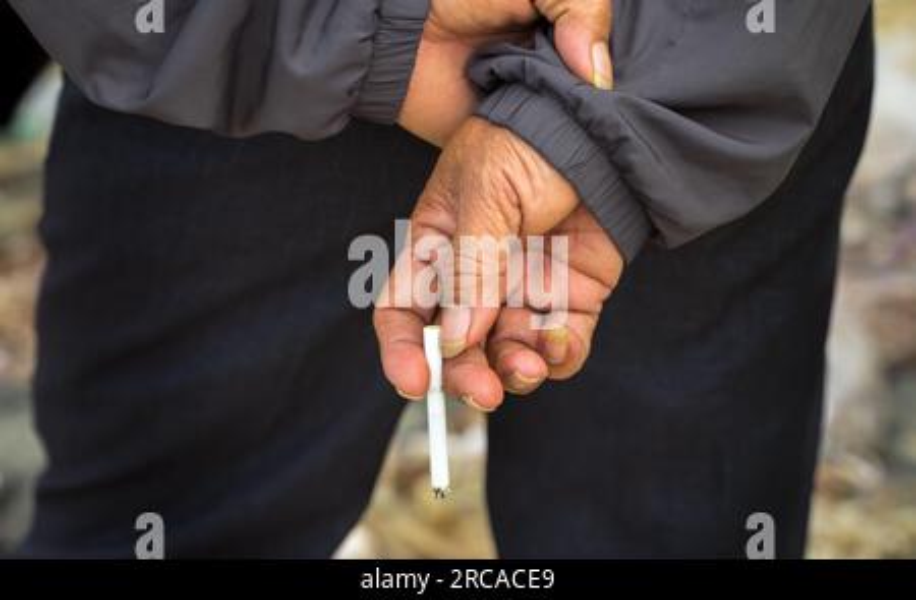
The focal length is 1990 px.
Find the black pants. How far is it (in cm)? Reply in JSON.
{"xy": [310, 403], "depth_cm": 103.0}
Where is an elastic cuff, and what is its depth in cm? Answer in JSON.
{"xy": [573, 161], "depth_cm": 81.5}
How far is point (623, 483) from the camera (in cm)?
105.0
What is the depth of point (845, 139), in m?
0.97
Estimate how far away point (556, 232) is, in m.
0.86
